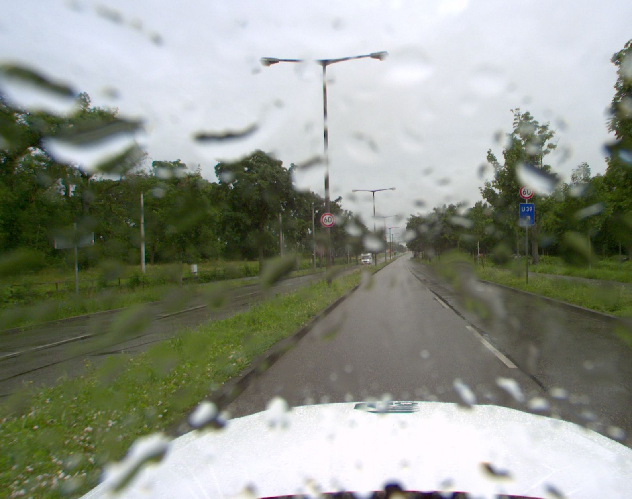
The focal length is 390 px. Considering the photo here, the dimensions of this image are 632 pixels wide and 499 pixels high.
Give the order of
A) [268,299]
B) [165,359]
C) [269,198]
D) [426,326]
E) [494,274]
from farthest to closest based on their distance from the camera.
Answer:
[269,198] > [494,274] > [268,299] > [426,326] > [165,359]

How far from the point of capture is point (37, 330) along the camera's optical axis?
533 inches

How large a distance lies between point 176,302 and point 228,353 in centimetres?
1567

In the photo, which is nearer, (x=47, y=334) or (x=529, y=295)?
(x=529, y=295)

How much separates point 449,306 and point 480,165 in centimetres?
762

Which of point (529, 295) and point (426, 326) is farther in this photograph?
point (529, 295)

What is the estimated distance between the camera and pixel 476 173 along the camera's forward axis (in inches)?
618

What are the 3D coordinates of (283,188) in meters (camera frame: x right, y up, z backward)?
(-2.28, 4.73, -31.35)

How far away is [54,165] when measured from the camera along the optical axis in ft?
122

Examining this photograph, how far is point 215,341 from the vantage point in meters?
6.45

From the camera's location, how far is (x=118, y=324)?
54.2 ft

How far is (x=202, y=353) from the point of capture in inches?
230

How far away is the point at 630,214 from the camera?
14127mm

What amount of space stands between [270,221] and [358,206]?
2287cm

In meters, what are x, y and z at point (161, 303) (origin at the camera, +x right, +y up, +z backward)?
(-6.66, -2.38, -18.80)

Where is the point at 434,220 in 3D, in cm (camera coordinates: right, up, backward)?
(1575, 370, -4938)

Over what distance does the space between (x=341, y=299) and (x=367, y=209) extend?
538cm

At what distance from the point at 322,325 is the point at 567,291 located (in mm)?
8761

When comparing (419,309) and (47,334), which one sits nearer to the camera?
(419,309)

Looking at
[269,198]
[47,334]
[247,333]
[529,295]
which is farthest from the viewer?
[269,198]

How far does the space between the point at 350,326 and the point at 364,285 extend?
1188 centimetres

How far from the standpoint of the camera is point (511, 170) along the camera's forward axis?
17613mm

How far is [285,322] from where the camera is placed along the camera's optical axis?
7711 millimetres
